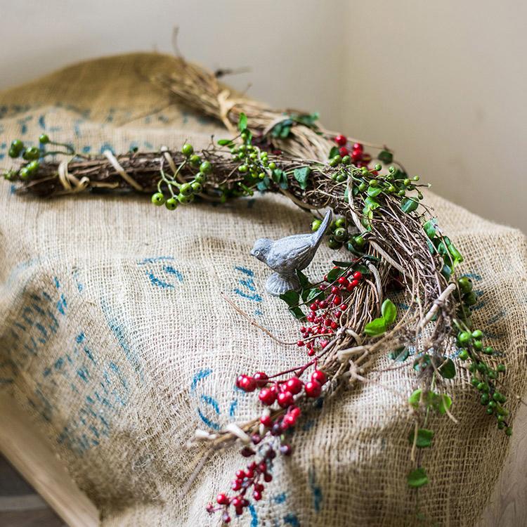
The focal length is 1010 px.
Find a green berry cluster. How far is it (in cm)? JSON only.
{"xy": [478, 356], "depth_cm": 78.2}
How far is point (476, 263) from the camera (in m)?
0.922
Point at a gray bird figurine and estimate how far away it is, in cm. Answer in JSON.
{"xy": [289, 256], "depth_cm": 88.1}
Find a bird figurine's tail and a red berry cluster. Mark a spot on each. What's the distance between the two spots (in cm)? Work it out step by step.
Bird figurine's tail: at (323, 228), depth: about 87.6 cm
Red berry cluster: at (328, 311), depth: about 85.0 cm
Offset in the image plane: about 7.2 cm
Depth offset = 87.6 - 85.0 = 2.6 cm
Total distance = sqrt(offset in the image plane^2 + depth offset^2) = sqrt(7.2^2 + 2.6^2) = 7.7 cm
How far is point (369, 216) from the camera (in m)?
0.877
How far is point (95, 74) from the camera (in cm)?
128.6
